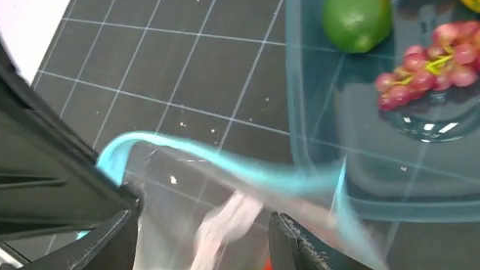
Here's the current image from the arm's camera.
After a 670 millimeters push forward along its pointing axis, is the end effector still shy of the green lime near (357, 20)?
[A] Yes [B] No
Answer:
[B] No
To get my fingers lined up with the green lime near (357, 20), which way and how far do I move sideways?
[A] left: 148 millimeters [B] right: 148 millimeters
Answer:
[B] right: 148 millimeters
